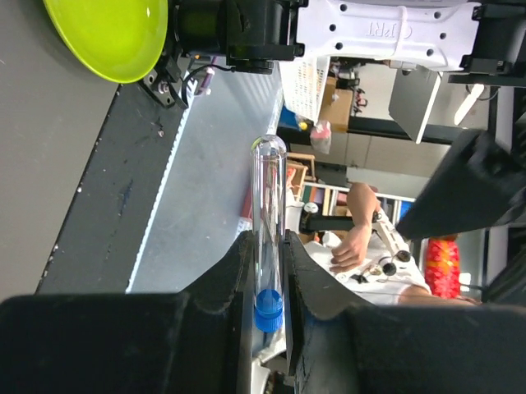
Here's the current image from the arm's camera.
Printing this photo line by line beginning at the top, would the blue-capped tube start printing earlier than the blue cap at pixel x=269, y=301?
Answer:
yes
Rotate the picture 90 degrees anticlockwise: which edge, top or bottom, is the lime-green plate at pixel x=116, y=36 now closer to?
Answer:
bottom
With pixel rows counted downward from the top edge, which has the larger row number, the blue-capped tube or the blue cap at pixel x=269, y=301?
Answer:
the blue cap
